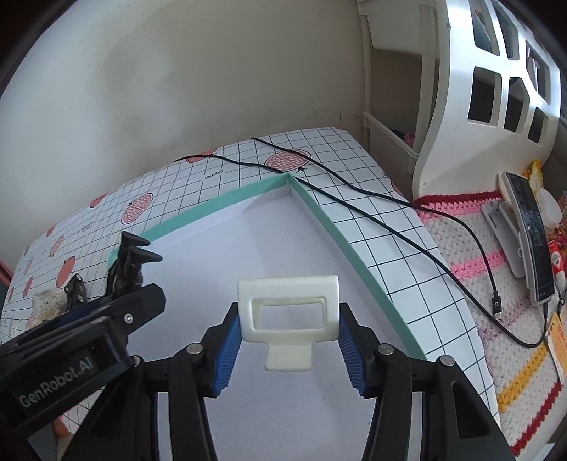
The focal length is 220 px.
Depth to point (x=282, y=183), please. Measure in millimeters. Around 231 mm.
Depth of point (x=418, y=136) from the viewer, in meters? 0.24 m.
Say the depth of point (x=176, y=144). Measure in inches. The depth is 16 in.
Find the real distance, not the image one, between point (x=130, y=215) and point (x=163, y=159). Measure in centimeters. 22 cm
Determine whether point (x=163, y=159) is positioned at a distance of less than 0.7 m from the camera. Yes
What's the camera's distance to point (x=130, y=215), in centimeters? Roughly 29 cm.
